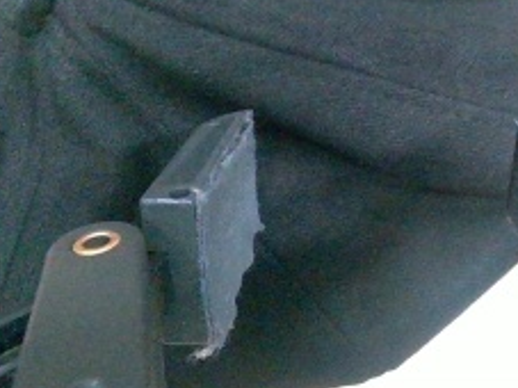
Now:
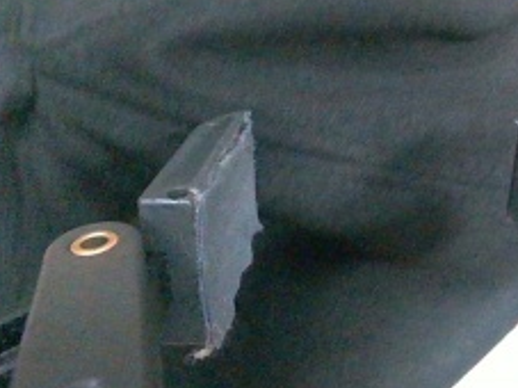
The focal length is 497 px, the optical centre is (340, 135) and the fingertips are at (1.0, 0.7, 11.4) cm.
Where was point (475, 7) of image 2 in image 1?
out of view
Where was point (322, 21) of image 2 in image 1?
out of view
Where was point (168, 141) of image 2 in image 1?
[185, 44]
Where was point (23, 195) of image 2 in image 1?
[38, 108]
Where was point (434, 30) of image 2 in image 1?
out of view
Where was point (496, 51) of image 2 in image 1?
out of view
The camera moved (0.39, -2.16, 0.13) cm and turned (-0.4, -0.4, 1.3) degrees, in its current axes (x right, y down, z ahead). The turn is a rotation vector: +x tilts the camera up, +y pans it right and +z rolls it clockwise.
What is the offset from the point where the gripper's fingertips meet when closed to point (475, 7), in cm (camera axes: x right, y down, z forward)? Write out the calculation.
Match in image 1: out of view, so can't triangulate
Estimated depth ≈ 13.6 cm
Right of the camera = (x - centre x) * depth / focal length = (475 - 340) * 13.6 / 497 = 3.7 cm
Down from the camera = (y - centre y) * depth / focal length = (7 - 135) * 13.6 / 497 = -3.5 cm
Offset = (right, down, depth) - fingertips = (3.7, -3.5, 13.6) - (1.0, 0.7, 11.4) = (2.7, -4.2, 2.2) cm
Between the fingers? no
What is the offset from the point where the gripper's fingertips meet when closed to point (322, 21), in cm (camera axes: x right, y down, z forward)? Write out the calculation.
Match in image 1: out of view, so can't triangulate
Estimated depth ≈ 11.9 cm
Right of the camera = (x - centre x) * depth / focal length = (322 - 340) * 11.9 / 497 = -0.4 cm
Down from the camera = (y - centre y) * depth / focal length = (21 - 135) * 11.9 / 497 = -2.7 cm
Offset = (right, down, depth) - fingertips = (-0.4, -2.7, 11.9) - (1.0, 0.7, 11.4) = (-1.4, -3.4, 0.5) cm
Between the fingers? no
